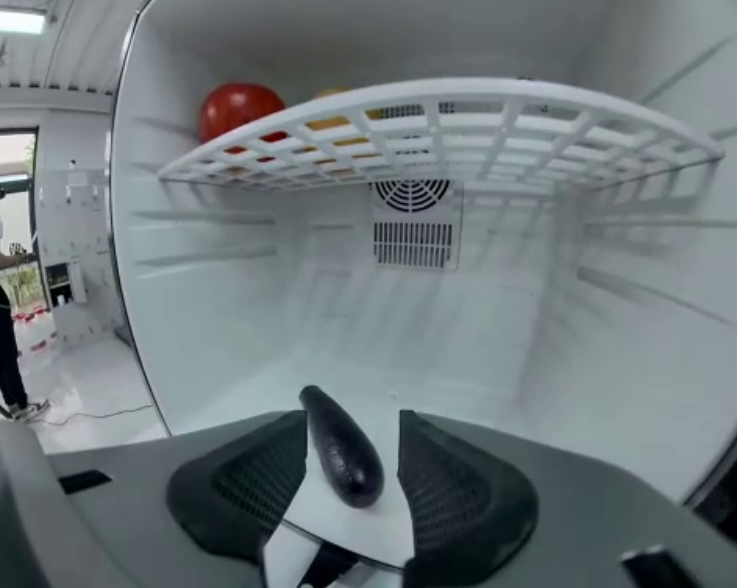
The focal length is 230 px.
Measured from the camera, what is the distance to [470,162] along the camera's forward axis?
0.505 feet

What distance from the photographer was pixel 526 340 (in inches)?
9.52

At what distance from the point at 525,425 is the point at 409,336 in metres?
0.171

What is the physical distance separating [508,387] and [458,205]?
0.225 metres

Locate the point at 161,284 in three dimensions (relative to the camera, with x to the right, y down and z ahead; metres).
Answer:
(-0.181, -0.008, 0.164)

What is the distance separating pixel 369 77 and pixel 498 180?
0.187 metres

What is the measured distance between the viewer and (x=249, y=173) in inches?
7.06

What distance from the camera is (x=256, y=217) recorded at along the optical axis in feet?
0.849

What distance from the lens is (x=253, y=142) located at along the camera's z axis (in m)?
0.116

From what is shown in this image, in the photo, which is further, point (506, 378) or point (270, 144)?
point (506, 378)

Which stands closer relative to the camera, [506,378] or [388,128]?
[388,128]

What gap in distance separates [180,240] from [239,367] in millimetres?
164

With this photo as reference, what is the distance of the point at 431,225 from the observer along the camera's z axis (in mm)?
250

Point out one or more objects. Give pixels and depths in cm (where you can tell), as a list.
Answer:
- vent [413,242]: 26.1 cm
- eggplant [342,453]
- wire shelf [477,113]
- red fruit [239,106]: 13.5 cm

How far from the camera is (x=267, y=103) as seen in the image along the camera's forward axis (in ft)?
0.479

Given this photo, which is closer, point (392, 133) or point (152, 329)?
point (392, 133)

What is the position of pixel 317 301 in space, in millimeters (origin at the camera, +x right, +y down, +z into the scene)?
(-70, 11, 319)

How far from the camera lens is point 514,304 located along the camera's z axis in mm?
239
